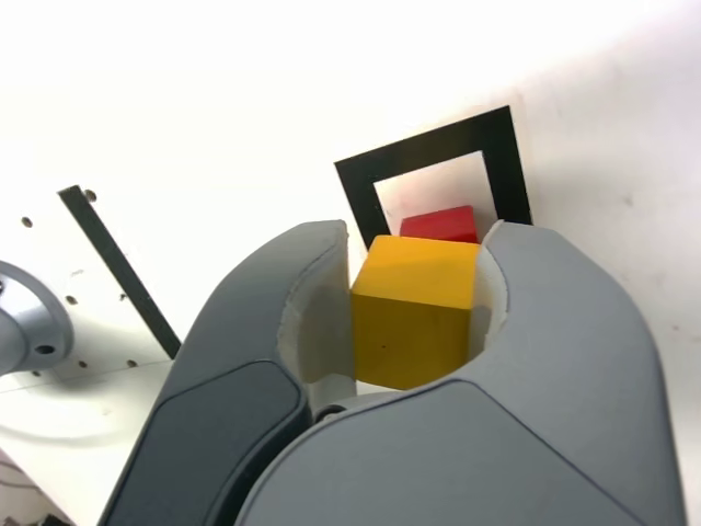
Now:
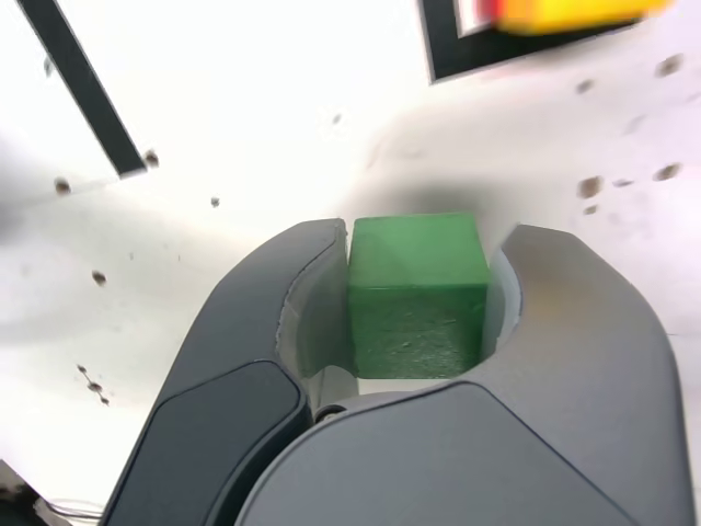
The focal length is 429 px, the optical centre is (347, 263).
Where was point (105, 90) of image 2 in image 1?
[160, 309]
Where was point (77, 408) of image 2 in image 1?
hidden
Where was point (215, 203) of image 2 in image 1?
hidden
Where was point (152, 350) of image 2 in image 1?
hidden
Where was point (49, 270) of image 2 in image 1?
[122, 412]
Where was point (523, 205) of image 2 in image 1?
hidden
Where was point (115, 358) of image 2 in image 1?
hidden
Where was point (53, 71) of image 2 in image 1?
[125, 298]
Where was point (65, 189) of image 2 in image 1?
[133, 364]
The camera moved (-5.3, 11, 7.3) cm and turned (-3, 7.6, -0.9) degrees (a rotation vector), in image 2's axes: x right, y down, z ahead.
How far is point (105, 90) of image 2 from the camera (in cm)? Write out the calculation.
Match in image 1: (160, 309)
Lens distortion: small
Without the rotation = (160, 309) rotated by (3, -7.6, 0.9) degrees = (88, 285)
Parallax in y = 285 − 90 = 195 px
Pixels from centre = 285 − 263 = 22 px
Depth = (focal length × move down − pixels from centre × move ahead) ÷ parallax = (429 × 11 − 22 × 7.3) ÷ 195 = (4719 − 160.6) ÷ 195 = 4558.4 ÷ 195 = 23.4 cm
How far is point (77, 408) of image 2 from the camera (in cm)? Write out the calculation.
Match in image 1: hidden, so can't triangulate
Depth ≈ 37.0 cm
